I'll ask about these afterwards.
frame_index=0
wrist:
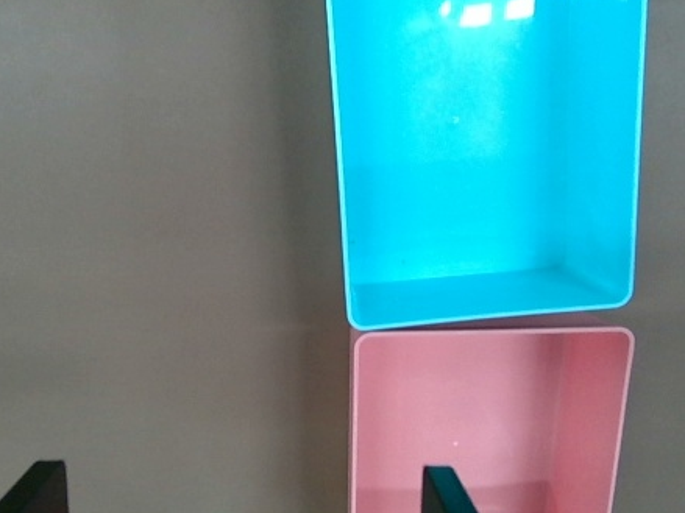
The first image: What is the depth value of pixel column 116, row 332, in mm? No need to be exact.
543 mm

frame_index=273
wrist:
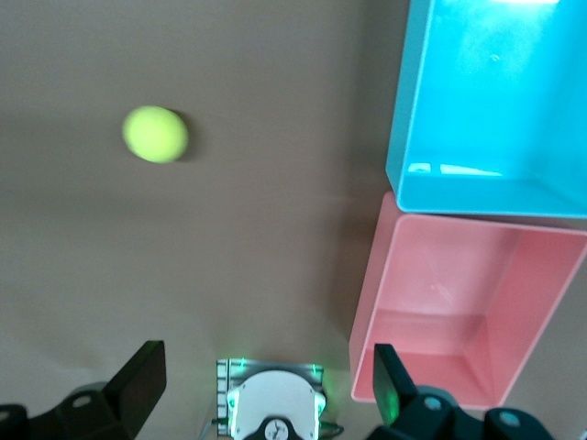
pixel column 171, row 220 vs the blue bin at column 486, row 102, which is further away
Pixel column 171, row 220

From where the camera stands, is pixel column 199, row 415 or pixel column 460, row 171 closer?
Pixel column 460, row 171

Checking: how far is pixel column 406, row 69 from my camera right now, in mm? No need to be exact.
375 mm

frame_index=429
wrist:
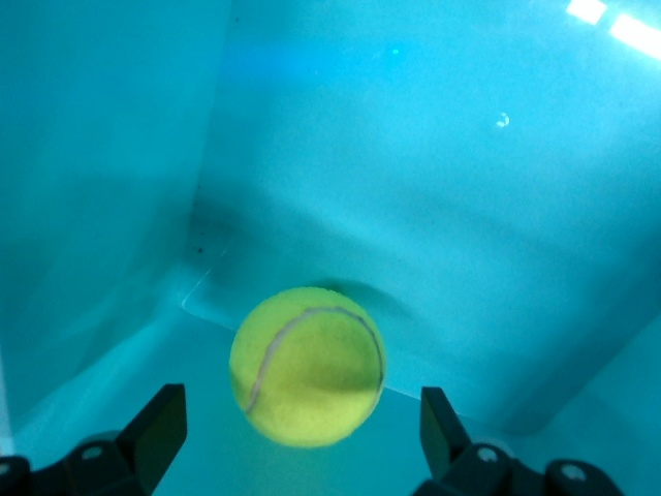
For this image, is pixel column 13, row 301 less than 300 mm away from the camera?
Yes

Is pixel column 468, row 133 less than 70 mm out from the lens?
No

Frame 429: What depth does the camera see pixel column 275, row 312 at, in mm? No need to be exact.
175 mm

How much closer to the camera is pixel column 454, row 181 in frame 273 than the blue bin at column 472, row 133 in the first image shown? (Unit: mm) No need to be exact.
86 mm

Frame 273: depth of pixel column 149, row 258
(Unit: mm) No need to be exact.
528 mm

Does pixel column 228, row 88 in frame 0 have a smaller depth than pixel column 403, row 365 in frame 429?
No

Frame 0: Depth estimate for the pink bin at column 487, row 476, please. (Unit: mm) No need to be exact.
619 mm

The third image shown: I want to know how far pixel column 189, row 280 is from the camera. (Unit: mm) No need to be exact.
230 mm

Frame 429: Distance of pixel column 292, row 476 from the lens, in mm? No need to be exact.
185 mm

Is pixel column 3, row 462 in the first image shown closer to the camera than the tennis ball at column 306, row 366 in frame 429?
No

